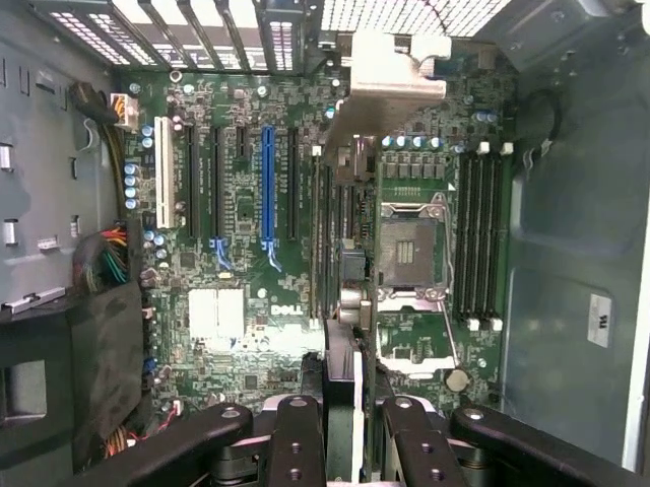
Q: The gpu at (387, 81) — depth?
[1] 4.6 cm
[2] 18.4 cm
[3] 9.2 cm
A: 3
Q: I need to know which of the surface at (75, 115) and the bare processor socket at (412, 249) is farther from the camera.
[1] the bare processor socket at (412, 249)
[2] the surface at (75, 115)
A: 1
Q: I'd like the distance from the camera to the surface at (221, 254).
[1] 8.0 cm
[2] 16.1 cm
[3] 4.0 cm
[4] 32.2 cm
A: 4
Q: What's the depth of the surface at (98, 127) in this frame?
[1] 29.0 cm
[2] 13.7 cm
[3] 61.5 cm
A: 1
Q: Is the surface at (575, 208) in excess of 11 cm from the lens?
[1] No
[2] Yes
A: 2
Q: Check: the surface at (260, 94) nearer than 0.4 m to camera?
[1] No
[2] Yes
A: 2
